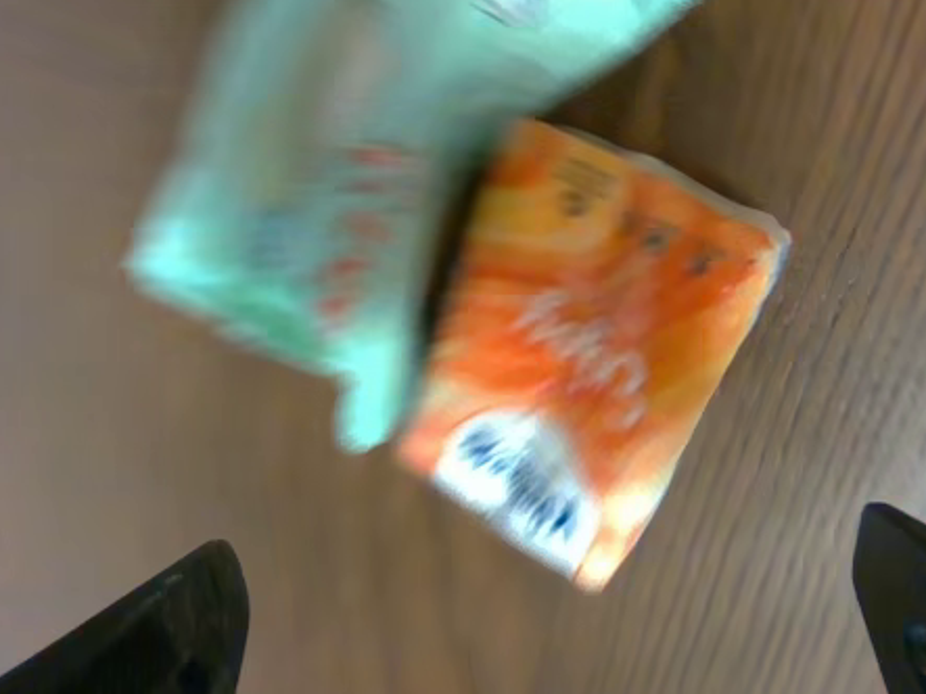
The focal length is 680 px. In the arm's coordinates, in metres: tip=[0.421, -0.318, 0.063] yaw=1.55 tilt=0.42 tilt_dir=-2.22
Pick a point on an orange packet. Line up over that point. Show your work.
Orange packet: at (586, 368)
Spot straight below the gripper: (594, 486)
Error right in the image ≈ -0.002 m
Error up in the image ≈ 0.022 m
Image right, in the arm's axes = (cos(yaw), sin(yaw)) = (cos(1.55), sin(1.55)) = (0.021, 1.000)
Image up, in the arm's axes = (-sin(yaw), cos(yaw)) = (-1.000, 0.021)
Move = error right × image right + error up × image up = -0.002 × (0.021, 1.000) + 0.022 × (-1.000, 0.021) = (-0.022, -0.002) m
New position = tip + move = (0.421, -0.318) + (-0.022, -0.002) = (0.399, -0.320) m
Distance to move = √((-0.022)² + (-0.002)²) = 0.022 m
Already lined up (within 0.02 m)? 0.022 ≥ 0.02, so no
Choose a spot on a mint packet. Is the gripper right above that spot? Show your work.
Mint packet: at (368, 191)
Spot straight below the gripper: (594, 486)
Error right in the image ≈ -0.044 m
Error up in the image ≈ 0.054 m
Image right, in the arm's axes = (cos(yaw), sin(yaw)) = (cos(1.55), sin(1.55)) = (0.021, 1.000)
Image up, in the arm's axes = (-sin(yaw), cos(yaw)) = (-1.000, 0.021)
Move = error right × image right + error up × image up = -0.044 × (0.021, 1.000) + 0.054 × (-1.000, 0.021) = (-0.055, -0.043) m
New position = tip + move = (0.421, -0.318) + (-0.055, -0.043) = (0.366, -0.361) m
Distance to move = √((-0.055)² + (-0.043)²) = 0.070 m
Lined up (within 0.02 m)? 0.070 ≥ 0.02, so no
